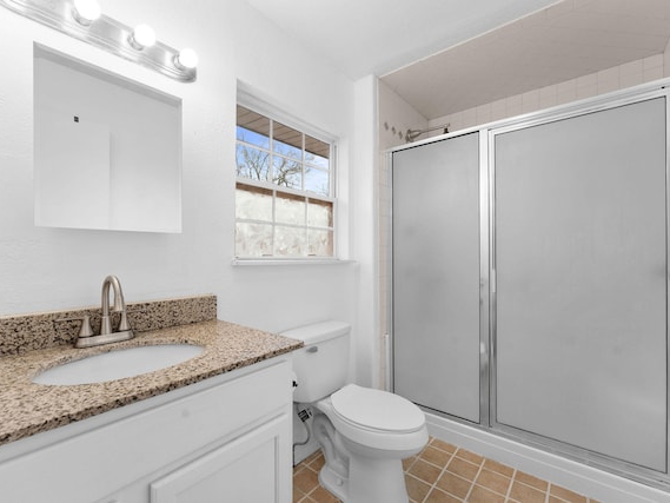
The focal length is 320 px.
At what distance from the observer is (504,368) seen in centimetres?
178

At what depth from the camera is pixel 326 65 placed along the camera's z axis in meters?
2.07

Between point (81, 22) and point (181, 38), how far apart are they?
0.38 meters

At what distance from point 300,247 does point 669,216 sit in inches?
70.4

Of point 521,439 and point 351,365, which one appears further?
point 351,365

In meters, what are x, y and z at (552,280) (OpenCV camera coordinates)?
(1.13, 0.15, 1.64)

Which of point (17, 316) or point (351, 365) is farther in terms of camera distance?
point (351, 365)

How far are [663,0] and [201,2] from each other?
6.94ft

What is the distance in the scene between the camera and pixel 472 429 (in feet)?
6.14

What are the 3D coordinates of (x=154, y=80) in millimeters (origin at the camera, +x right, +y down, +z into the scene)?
(-717, -680, 1259)

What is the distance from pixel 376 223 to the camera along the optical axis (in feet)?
7.22

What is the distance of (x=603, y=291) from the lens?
152cm

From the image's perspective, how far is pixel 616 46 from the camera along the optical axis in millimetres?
1821

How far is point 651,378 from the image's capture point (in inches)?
55.4

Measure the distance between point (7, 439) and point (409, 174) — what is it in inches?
83.4

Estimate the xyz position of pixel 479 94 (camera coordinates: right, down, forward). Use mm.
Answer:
(1088, -1177, 2383)

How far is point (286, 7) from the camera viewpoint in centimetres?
163

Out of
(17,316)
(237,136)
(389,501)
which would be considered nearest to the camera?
(17,316)

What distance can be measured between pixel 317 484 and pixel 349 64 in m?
2.49

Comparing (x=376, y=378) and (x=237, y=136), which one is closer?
(x=237, y=136)

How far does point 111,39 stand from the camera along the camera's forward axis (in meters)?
1.12

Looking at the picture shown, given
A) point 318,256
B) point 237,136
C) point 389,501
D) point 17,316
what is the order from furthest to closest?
1. point 318,256
2. point 237,136
3. point 389,501
4. point 17,316

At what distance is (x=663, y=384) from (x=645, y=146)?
105 cm
